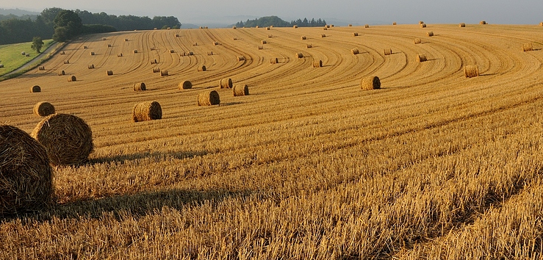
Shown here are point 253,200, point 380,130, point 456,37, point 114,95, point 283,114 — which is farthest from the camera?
point 456,37

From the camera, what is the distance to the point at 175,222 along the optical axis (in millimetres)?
5157

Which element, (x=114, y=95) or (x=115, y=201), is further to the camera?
(x=114, y=95)

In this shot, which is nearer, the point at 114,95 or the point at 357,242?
the point at 357,242

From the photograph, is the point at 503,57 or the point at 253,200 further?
the point at 503,57

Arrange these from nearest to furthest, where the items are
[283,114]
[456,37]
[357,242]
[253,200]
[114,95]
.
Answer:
[357,242], [253,200], [283,114], [114,95], [456,37]

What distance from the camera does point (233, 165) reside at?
8.04 m

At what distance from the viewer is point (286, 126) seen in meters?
12.6

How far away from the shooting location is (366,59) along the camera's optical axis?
36.3 meters

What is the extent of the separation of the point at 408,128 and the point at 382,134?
1114 millimetres

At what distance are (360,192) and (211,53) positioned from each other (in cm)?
4317

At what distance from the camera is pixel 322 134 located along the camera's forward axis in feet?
36.1

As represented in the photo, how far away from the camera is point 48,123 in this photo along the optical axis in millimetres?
9213

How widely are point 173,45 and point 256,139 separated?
4825 centimetres

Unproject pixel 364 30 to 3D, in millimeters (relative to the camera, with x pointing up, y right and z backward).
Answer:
(12525, 11657, -55480)

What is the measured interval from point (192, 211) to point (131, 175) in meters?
2.40

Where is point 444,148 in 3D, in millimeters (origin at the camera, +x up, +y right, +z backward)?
(-353, 3321, -8694)

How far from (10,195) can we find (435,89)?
19.3 metres

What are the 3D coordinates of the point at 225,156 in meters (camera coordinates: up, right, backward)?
(-0.53, -0.91, -8.71)

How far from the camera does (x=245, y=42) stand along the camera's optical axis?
54998 millimetres

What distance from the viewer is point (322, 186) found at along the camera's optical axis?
655cm

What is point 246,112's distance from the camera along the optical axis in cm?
1704

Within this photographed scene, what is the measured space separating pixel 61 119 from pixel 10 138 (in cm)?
361
